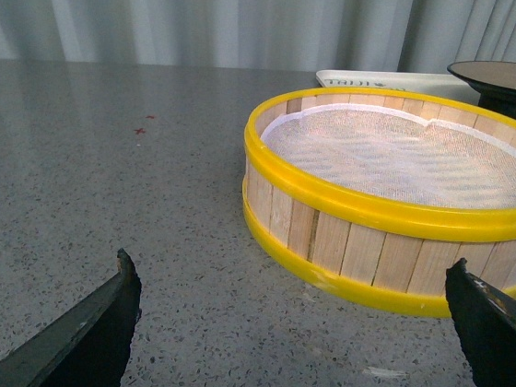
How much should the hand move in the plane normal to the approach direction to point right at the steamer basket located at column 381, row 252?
Right: 5.4 cm, down: 4.5 cm.
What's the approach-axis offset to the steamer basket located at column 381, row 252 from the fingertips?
7.1 cm.
